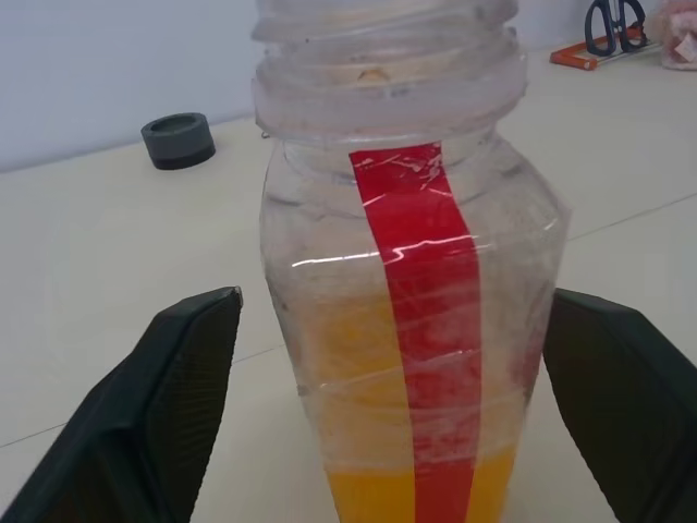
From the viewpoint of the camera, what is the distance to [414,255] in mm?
66

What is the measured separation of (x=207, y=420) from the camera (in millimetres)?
75

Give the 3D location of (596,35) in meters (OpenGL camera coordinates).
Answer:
(0.325, 0.306, -0.570)

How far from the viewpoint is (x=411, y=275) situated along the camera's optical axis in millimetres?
64

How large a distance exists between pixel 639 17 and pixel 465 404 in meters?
0.701

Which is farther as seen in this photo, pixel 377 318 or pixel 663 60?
pixel 663 60

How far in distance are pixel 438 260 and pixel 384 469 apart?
0.125 feet

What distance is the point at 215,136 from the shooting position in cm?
46.1

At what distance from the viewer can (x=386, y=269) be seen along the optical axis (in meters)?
0.064

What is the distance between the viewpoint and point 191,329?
73 mm

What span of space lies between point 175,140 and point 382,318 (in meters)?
0.389

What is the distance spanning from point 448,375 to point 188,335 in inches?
1.68

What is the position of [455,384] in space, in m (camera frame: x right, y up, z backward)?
(0.016, -0.019, -0.066)

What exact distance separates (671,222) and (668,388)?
25.1 centimetres

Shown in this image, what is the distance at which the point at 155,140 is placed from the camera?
0.394 metres

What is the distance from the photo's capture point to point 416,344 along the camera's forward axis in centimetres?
6.4

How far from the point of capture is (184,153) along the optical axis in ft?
1.312

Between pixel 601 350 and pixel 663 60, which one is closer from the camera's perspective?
pixel 601 350

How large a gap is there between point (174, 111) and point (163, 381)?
19.09 inches

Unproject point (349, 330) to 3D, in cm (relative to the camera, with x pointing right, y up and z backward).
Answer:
(-0.1, -1.0, -6.5)
